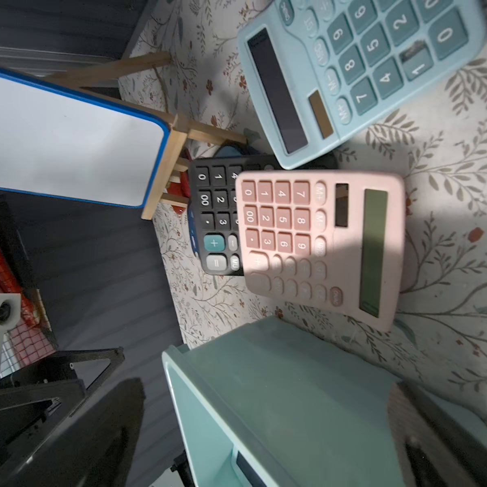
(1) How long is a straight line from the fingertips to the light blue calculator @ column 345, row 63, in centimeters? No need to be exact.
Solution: 19
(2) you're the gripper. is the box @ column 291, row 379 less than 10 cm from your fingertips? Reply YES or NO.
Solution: NO
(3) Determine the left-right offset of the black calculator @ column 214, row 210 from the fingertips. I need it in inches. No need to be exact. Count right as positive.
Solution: -2
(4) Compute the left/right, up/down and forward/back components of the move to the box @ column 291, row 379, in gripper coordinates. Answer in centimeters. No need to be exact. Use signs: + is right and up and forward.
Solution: [2, -13, 11]
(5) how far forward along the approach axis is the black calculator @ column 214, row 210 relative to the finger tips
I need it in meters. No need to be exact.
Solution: 0.20
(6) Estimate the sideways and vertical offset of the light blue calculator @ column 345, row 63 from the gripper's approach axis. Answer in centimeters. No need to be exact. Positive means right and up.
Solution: [5, 10]
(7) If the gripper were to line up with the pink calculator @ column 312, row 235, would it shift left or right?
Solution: right
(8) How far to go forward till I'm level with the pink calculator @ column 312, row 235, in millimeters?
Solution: 154
